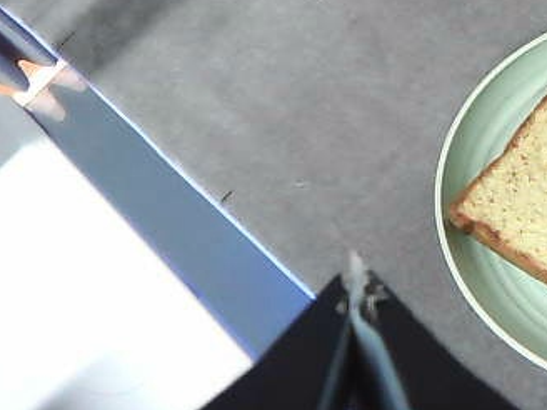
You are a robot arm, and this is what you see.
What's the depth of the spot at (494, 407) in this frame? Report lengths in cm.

8.6 cm

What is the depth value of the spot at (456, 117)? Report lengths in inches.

15.3 in

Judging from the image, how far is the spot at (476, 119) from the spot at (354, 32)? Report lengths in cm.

11.6 cm

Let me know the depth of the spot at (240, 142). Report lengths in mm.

476 mm

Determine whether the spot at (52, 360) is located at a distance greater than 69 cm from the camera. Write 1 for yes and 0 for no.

0

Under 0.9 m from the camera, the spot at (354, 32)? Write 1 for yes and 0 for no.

1

